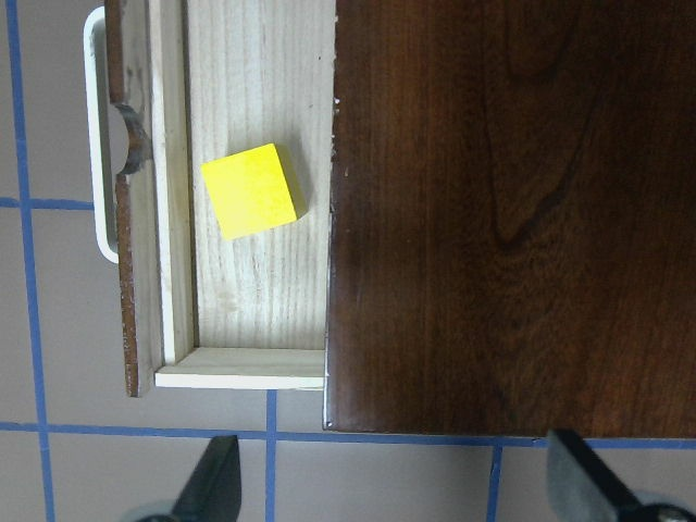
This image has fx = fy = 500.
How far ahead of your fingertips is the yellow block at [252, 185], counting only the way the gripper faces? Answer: About 164 millimeters, forward only.
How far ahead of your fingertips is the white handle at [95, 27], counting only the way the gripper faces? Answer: About 178 millimeters, forward only.
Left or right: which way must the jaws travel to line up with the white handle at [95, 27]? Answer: I'm going with left.
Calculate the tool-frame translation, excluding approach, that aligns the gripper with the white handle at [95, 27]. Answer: Aligning the claw with the white handle at [95, 27] in gripper coordinates takes 175 millimeters to the left and 187 millimeters up.
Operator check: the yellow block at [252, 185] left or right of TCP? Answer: Left.
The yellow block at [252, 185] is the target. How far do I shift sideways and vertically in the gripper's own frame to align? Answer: Go 75 millimeters to the left and 88 millimeters up.
